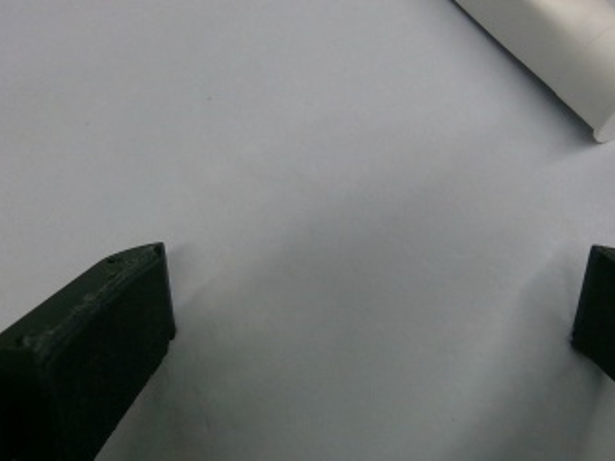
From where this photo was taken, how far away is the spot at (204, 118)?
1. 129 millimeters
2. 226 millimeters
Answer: 1
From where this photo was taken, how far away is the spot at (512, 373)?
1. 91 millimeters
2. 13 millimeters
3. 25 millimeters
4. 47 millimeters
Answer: 1
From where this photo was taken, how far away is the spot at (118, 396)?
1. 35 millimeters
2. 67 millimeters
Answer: 2
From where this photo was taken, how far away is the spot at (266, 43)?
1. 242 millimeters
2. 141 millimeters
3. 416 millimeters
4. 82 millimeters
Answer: 2
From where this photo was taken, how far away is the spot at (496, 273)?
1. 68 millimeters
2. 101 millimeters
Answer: 2
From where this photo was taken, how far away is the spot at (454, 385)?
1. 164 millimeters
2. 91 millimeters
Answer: 2
